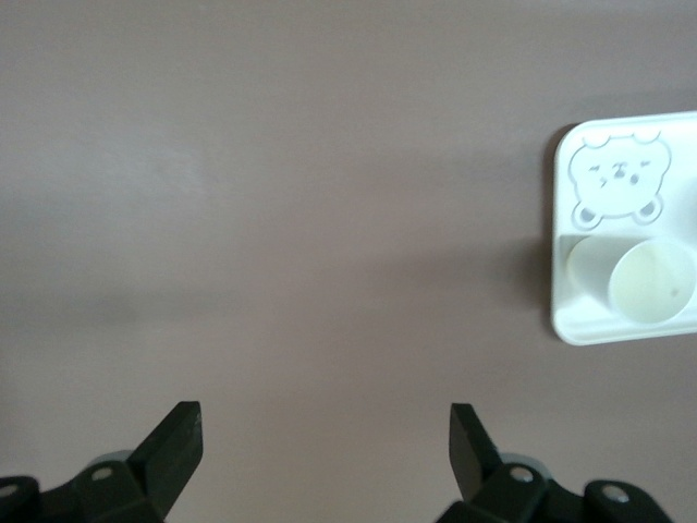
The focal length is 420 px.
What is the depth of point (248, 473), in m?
0.452
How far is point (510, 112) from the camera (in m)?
0.390
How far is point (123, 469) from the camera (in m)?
0.110
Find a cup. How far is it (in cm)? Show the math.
Position in the image: (643, 278)
Edges: (629, 319), (632, 237)
Span in the image = sqrt((632 - 629)**2 + (319 - 237)**2) = 82 px
Physical span ~ 6.8 cm
Distance from the camera = focal length * physical span / span in the image = 420 * 6.8 / 82 = 34.8 cm
